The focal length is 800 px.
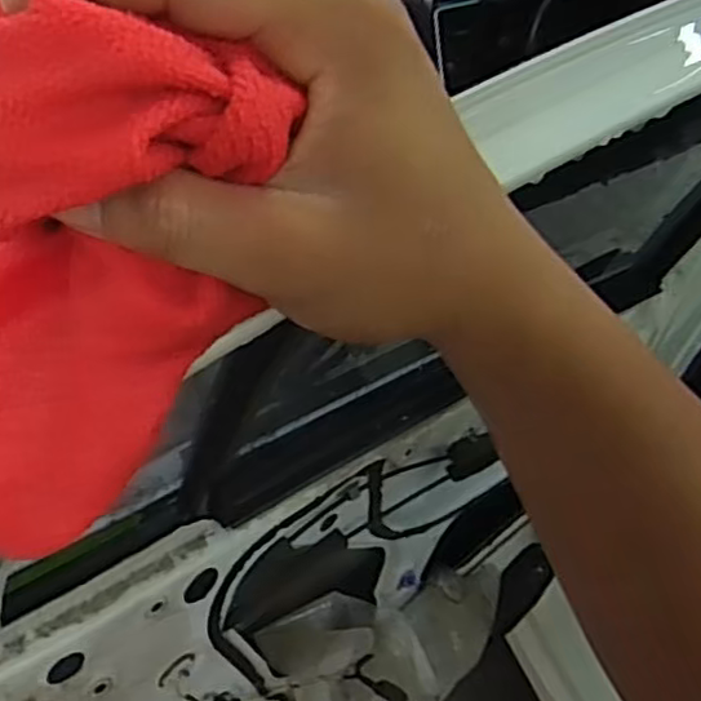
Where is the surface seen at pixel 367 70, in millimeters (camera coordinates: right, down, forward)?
(3, -64, 185)

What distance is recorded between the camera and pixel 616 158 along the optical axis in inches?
38.27

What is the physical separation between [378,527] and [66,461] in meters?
0.56

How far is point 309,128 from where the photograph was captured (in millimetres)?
185

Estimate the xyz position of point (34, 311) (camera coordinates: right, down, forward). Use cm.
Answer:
(-9.3, -1.1, 22.3)

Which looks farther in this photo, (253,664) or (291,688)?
(291,688)

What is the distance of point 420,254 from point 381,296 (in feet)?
0.04

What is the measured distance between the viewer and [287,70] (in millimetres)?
184

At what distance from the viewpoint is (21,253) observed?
0.727 feet

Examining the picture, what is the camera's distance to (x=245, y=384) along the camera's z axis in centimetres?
47.6

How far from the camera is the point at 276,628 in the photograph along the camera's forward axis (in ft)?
3.00

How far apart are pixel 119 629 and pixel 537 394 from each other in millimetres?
351

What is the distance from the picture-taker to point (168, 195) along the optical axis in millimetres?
180

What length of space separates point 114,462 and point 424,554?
0.70 meters

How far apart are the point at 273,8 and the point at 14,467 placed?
143 mm

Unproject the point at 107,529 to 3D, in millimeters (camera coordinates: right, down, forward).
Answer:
(-147, 107, 461)

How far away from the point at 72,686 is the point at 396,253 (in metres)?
0.42

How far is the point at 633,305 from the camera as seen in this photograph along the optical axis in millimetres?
937

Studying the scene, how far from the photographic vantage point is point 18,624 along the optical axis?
42.6 centimetres
